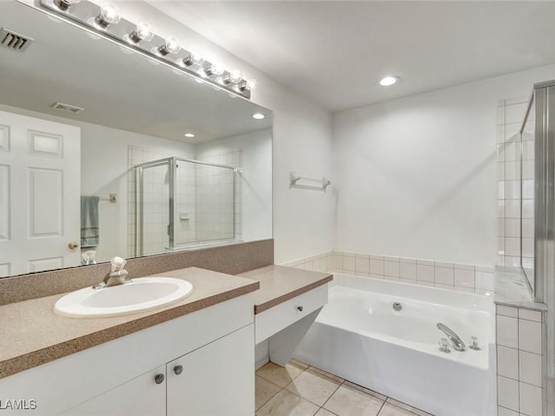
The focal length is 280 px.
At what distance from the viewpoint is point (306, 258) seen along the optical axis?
2.63 m

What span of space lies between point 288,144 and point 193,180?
96cm

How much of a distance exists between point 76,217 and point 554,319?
228cm

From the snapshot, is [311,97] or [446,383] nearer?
[446,383]

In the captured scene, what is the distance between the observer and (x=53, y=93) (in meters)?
1.20

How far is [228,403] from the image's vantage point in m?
1.17

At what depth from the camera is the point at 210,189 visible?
6.18 ft

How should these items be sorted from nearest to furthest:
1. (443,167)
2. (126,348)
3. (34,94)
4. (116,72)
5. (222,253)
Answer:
(126,348) < (34,94) < (116,72) < (222,253) < (443,167)

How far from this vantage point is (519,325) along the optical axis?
139 cm

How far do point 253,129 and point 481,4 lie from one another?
1489mm

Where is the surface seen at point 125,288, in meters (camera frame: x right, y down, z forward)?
(-0.68, 0.36, 1.24)

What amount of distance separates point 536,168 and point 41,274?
7.70 ft

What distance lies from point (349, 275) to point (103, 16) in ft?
8.97

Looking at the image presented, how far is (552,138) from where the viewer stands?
51.7 inches

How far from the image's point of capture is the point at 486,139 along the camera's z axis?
2.25 m

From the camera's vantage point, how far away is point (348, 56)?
6.38ft

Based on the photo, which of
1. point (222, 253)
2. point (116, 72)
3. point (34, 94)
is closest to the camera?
point (34, 94)

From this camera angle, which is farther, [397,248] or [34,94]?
[397,248]

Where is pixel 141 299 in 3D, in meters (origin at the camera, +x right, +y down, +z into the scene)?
(-0.62, 0.42, 1.27)

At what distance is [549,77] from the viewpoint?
2.00 meters

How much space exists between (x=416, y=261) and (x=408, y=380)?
3.70ft

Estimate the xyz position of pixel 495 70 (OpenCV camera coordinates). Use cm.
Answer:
(168, -106, 210)

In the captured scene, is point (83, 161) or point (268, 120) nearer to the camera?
point (83, 161)
